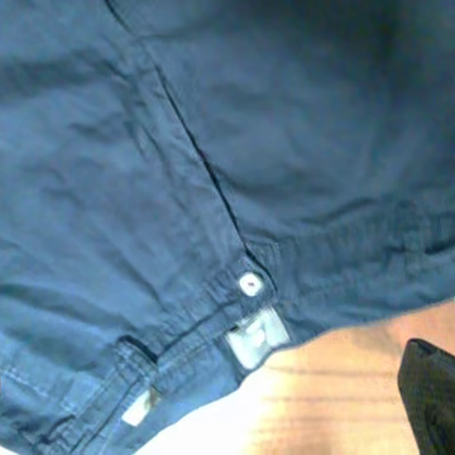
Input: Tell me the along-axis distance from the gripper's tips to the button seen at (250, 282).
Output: 17.8 centimeters
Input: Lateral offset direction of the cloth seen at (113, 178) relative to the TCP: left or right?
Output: Left
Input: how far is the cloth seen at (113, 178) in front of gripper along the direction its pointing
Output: 19.5 centimeters
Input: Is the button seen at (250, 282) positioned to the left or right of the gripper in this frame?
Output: Right
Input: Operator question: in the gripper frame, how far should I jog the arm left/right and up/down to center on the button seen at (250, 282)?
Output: 3.9 centimeters right, 8.7 centimeters down
